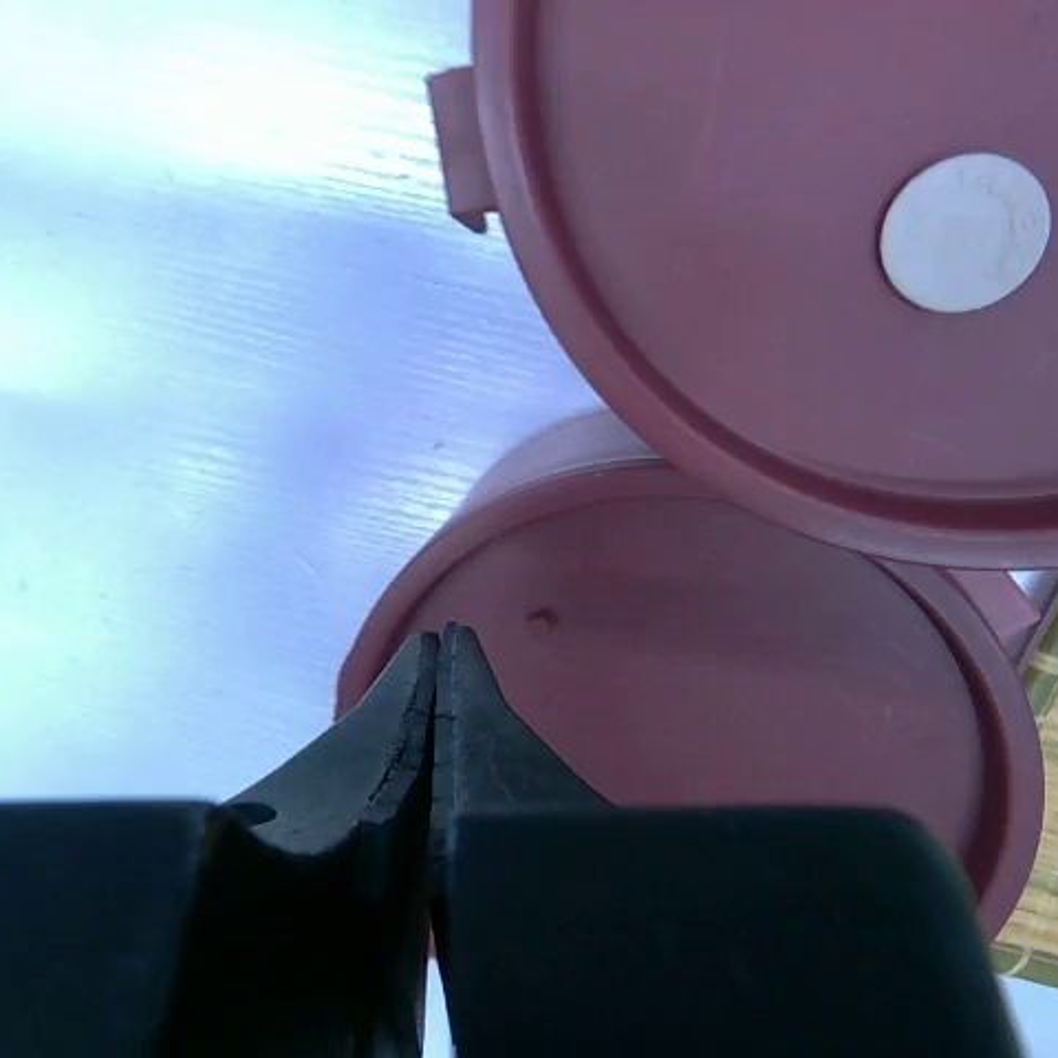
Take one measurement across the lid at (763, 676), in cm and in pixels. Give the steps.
Real span: about 12.8 cm
Edges: (417, 558), (1040, 771)
Span in the image = sqrt((1040 - 417)^2 + (771 - 558)^2) = 658 px
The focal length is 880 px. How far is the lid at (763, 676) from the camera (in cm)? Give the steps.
Distance = focal length * real span / span in the image = 880 * 12.8 / 658 = 17.1 cm
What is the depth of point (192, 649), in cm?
28.4
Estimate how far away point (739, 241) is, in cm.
12.5
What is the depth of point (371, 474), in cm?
24.9
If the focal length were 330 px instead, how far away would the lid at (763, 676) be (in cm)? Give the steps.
Distance = focal length * real span / span in the image = 330 * 12.8 / 658 = 6.4 cm
